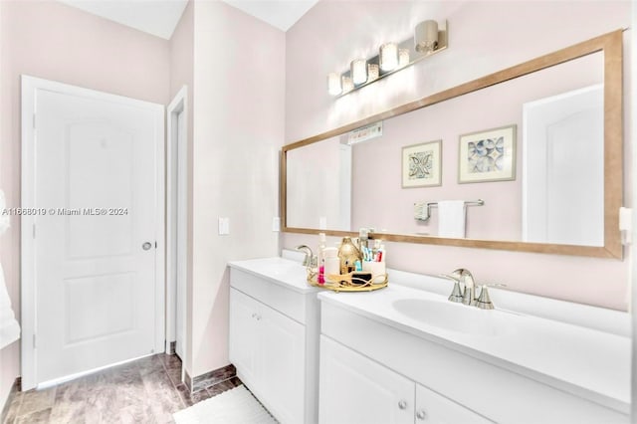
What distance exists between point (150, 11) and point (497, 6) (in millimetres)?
2328

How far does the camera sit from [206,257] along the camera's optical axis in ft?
6.56

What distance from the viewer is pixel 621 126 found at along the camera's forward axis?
915mm

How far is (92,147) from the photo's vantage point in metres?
2.23

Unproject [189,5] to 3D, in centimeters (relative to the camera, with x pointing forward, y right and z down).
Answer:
(209, -91, -145)

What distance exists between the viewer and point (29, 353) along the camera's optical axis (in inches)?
78.9

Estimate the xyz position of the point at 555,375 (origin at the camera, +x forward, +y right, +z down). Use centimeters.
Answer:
(67, 54, 37)

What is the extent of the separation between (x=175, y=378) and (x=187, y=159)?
1.57m

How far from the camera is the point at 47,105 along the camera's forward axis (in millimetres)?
2082

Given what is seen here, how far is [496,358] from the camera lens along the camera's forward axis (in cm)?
75

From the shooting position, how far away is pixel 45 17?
2.09m

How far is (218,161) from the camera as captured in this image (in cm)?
206

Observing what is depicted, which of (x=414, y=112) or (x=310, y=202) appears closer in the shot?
(x=414, y=112)

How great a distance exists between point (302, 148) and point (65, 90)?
1.75 metres

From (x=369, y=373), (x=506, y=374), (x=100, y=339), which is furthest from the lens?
(x=100, y=339)

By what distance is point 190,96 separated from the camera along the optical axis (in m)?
2.03

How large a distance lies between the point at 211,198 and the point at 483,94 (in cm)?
166

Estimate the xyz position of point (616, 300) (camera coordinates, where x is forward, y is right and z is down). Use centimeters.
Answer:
(92, 92, 27)

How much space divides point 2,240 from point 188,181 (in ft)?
3.73

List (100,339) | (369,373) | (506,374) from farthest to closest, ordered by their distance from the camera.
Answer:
(100,339), (369,373), (506,374)

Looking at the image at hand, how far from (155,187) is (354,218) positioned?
1739 millimetres

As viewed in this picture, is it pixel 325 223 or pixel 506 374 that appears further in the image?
pixel 325 223

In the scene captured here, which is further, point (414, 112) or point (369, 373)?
point (414, 112)
